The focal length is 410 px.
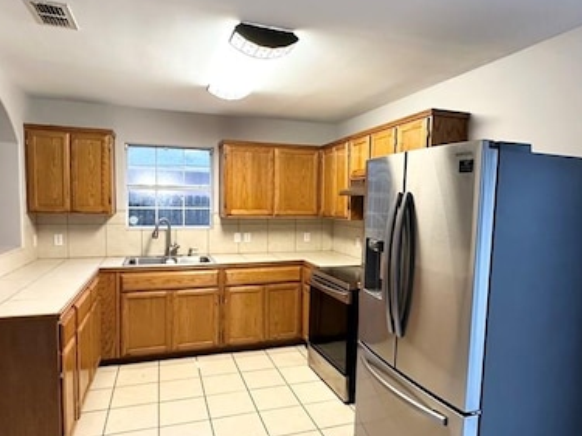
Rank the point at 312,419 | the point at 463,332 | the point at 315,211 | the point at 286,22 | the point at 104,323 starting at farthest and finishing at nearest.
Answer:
the point at 315,211
the point at 104,323
the point at 312,419
the point at 286,22
the point at 463,332

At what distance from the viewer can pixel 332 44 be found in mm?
2481

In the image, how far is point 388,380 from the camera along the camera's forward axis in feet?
6.99

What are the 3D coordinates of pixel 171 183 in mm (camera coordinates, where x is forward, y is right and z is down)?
(4417, -1256, -350)

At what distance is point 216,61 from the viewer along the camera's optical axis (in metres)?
2.79

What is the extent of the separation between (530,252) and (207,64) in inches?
89.3

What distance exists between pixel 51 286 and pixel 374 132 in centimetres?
266

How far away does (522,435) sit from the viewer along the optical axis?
1.76 meters

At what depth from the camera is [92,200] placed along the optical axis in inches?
151

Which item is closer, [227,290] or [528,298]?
[528,298]

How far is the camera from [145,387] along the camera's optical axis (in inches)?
128

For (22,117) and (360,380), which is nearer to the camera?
(360,380)

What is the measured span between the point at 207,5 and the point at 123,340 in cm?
284

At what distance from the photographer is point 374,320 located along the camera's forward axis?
2288mm

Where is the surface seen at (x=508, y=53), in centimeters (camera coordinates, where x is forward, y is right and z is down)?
(253, 132, -99)

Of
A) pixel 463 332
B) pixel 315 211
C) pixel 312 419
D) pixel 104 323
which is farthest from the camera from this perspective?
pixel 315 211

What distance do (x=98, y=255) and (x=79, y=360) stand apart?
1.67 meters

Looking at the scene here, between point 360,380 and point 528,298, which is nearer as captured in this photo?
point 528,298

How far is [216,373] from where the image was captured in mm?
3535

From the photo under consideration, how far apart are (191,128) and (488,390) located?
3.65 metres

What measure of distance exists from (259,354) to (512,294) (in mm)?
2787

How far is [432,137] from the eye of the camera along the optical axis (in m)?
2.80

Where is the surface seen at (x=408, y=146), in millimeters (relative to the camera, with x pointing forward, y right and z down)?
(3034, 864, -514)
